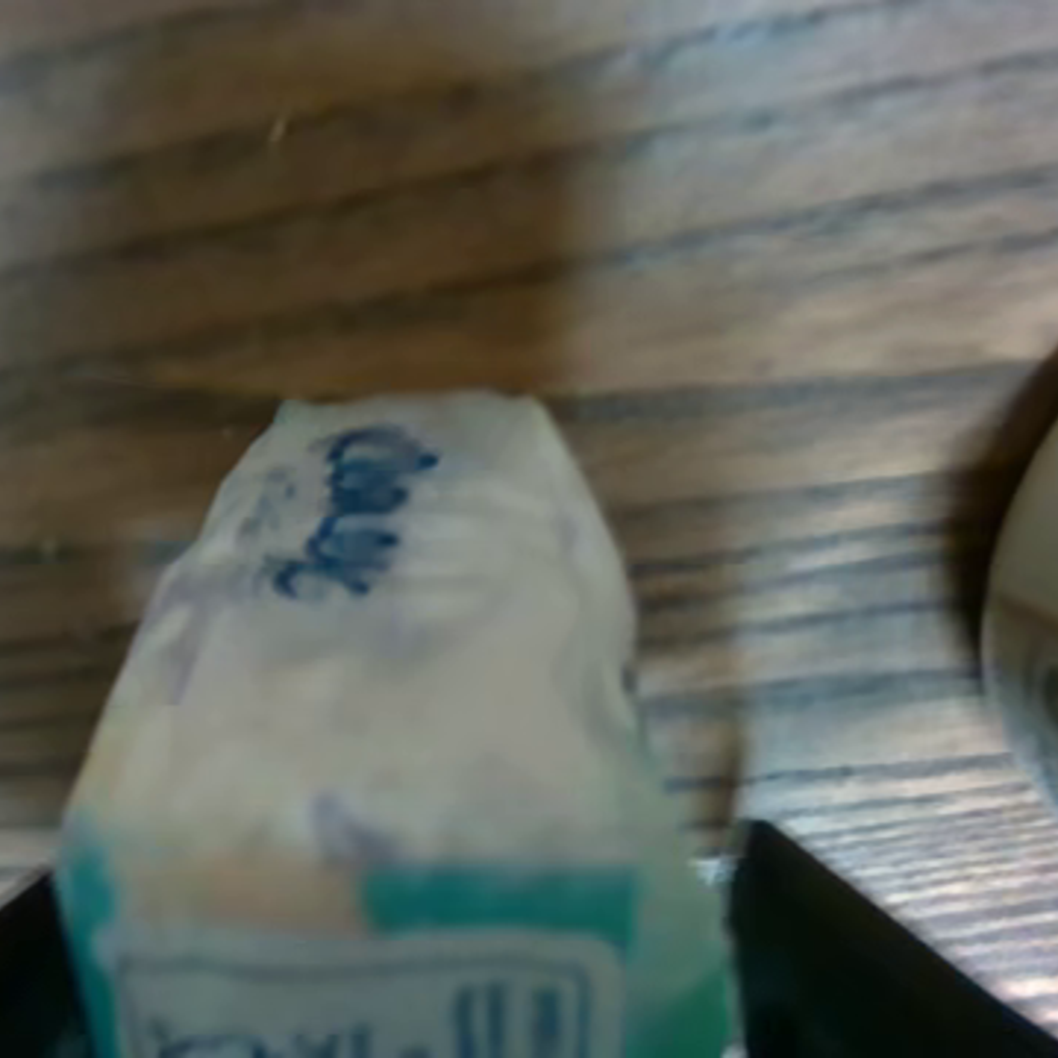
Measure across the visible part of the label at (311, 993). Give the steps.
Real span ≈ 3.1 cm
Edge pixels: (116, 993), (621, 993)
Span in the image = 621 − 116 = 505 px
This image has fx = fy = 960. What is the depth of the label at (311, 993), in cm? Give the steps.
Distance = focal length × real span ÷ span in the image = 960 × 3.1 ÷ 505 = 5.9 cm
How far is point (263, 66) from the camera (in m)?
0.068
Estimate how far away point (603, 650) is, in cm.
6.5
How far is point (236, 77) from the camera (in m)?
0.069
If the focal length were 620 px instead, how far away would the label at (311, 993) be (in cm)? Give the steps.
Distance = focal length × real span ÷ span in the image = 620 × 3.1 ÷ 505 = 3.8 cm
